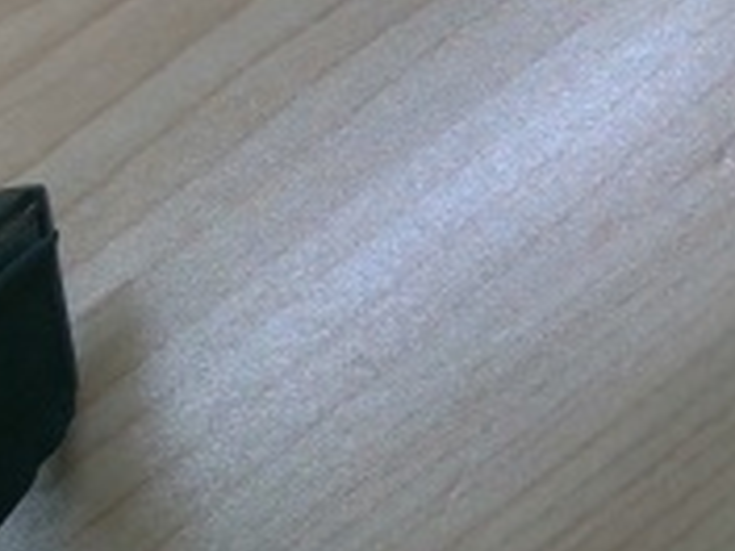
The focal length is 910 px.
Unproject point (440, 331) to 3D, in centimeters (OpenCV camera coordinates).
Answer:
(0.9, 0.6, 10.5)

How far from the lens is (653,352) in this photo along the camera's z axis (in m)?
0.102

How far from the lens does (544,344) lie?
10.4 centimetres

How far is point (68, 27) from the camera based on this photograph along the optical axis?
12.1 cm

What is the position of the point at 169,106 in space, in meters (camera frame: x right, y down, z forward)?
(-0.025, -0.021, 0.116)

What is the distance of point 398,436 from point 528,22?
0.056m

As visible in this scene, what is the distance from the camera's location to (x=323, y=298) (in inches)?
4.21

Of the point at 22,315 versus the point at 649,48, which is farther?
the point at 649,48

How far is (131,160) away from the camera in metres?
0.114

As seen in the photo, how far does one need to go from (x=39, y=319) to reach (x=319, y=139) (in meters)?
0.043

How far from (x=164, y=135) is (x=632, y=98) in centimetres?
5.9

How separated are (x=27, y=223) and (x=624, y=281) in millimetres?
64

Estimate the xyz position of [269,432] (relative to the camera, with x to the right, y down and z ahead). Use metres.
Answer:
(-0.010, 0.017, 0.103)

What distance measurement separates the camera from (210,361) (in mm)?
105

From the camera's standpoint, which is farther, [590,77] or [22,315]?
[590,77]

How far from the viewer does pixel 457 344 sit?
104 millimetres

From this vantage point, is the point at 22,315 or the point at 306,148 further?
the point at 306,148

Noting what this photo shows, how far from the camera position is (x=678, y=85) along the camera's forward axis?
113 millimetres

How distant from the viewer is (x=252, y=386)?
104 millimetres

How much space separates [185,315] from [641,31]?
0.223ft

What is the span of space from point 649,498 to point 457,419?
0.074ft
